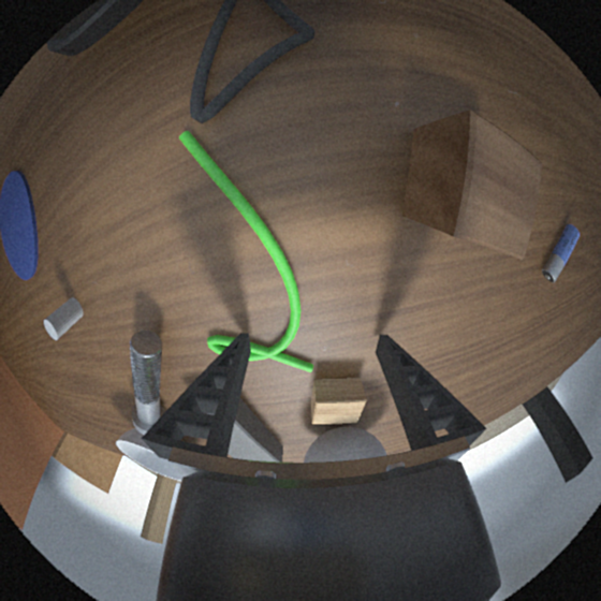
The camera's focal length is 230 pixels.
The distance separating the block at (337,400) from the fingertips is 0.038 m.
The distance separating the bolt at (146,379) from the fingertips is 0.100 m.
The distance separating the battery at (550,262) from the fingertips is 0.181 m.
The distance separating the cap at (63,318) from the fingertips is 0.167 m.
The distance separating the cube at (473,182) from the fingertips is 0.097 m.
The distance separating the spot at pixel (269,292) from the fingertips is 0.035 m.
